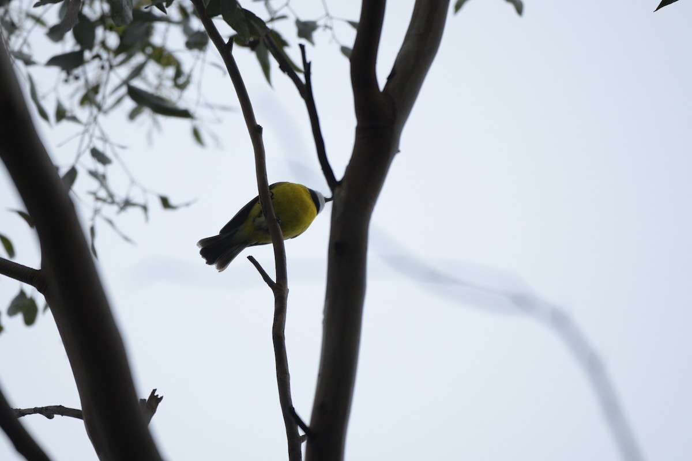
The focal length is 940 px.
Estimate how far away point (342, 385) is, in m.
0.49
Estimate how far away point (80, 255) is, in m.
0.42
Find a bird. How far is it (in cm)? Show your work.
Location: (256, 227)
Edge pixels: (203, 256), (319, 192)
Size in the image = sqrt((319 - 203)^2 + (256 - 192)^2) = 132 px
Actual size: about 12.8 cm
Distance from the camera = focal length * actual size / size in the image = 940 * 12.8 / 132 = 91.2 cm
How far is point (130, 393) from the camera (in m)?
0.43
